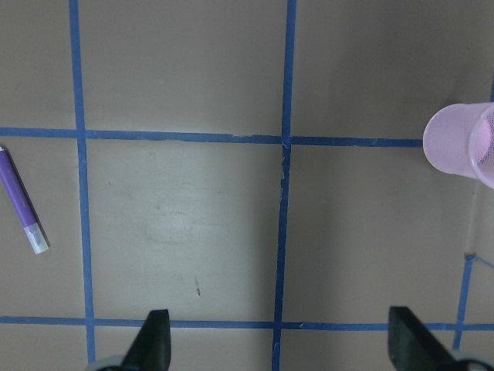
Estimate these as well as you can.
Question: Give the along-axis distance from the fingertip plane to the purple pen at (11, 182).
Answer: 10.3 inches

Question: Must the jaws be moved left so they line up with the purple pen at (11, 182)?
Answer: yes

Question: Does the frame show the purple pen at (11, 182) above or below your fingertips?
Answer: above

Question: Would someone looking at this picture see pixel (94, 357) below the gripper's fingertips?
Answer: yes

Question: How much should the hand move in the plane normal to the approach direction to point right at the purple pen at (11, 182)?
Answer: left by 11.5 inches, up by 1.3 inches

